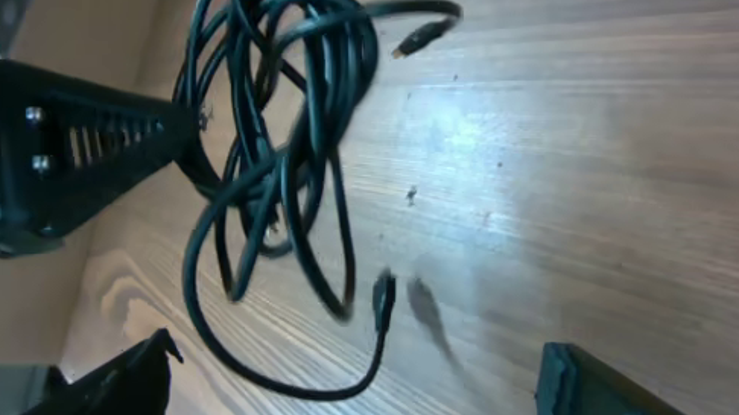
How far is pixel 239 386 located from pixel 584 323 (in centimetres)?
35.1

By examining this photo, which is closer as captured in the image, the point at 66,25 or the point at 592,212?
the point at 592,212

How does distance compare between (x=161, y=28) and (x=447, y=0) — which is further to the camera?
(x=161, y=28)

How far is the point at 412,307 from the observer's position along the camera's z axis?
38.0cm

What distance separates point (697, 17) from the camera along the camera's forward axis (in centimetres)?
28.3

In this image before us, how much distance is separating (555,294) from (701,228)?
0.288 feet

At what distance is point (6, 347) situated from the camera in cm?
78.4

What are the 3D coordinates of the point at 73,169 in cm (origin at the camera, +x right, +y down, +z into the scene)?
(-11.6, -1.5, 19.0)

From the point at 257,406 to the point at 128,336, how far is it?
0.309m

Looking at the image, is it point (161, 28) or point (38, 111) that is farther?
point (161, 28)

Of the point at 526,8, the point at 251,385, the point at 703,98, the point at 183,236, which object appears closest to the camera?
the point at 703,98

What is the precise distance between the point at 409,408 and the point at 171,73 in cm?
62.6

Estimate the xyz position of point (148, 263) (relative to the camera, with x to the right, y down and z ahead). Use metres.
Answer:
(-0.311, 0.079, 0.689)

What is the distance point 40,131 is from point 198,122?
6.1 cm

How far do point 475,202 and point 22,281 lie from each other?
2.538 feet

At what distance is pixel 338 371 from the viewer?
1.378ft

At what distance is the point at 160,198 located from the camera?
701 millimetres

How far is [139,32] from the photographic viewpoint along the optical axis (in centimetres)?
83.4

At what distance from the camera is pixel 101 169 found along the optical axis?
195mm

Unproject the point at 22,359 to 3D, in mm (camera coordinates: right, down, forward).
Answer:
(-571, 250, 804)

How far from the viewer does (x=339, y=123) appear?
0.172m

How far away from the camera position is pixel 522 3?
362mm

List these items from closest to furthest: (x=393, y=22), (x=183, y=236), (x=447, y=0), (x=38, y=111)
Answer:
(x=38, y=111) → (x=447, y=0) → (x=393, y=22) → (x=183, y=236)
